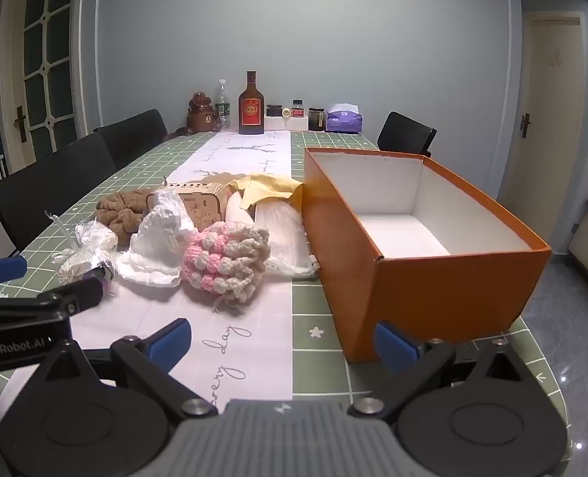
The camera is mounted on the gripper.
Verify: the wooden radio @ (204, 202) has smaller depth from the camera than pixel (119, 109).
yes

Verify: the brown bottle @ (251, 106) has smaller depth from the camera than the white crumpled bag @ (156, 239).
no

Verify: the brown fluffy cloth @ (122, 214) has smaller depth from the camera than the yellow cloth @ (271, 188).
yes

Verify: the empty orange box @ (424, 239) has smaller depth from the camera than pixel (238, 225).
no

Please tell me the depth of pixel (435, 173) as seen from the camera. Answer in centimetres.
43.2 cm

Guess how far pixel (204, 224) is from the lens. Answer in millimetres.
403 mm

